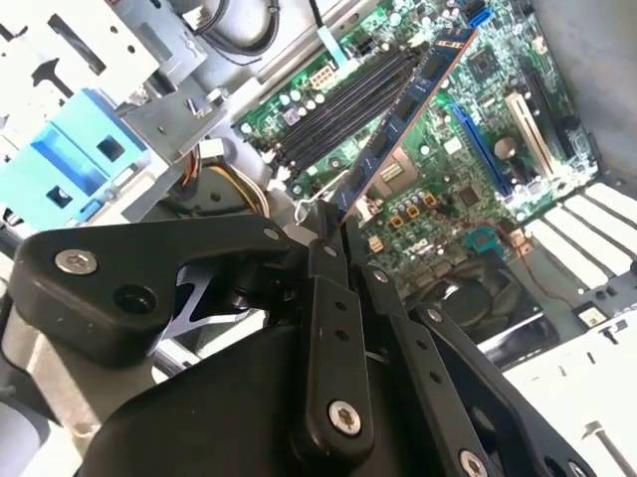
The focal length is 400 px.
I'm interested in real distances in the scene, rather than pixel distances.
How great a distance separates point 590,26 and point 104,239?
12.75 inches

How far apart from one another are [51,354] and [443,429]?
0.220ft

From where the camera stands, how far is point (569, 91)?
1.100ft

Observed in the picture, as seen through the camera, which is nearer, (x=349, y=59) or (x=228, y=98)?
(x=349, y=59)

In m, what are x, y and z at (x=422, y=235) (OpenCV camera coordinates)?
(0.106, -0.003, 0.398)

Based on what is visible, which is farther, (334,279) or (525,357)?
(525,357)

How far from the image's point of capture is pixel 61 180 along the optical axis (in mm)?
205

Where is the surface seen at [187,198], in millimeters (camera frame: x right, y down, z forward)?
(-128, -39, 385)

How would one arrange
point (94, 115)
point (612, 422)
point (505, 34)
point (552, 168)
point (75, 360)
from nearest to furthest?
point (75, 360) < point (94, 115) < point (505, 34) < point (552, 168) < point (612, 422)

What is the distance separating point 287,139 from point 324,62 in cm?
7.1

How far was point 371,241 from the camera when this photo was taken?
1.290ft

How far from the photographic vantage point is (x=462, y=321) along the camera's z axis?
31.1 centimetres

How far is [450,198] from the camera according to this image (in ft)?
1.25

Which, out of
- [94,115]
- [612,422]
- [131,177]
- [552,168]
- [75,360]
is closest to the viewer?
[75,360]

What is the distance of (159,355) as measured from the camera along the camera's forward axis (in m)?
0.27

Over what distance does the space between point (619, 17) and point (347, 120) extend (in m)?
0.19

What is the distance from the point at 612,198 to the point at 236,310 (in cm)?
37.7

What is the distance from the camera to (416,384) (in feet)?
0.25

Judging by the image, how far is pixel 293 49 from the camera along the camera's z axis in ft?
1.08

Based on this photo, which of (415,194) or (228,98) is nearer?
(228,98)

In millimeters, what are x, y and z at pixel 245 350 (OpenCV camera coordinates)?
(-14, 22, 76)

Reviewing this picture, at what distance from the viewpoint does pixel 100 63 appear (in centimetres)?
18.8

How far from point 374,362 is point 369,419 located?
2.4cm
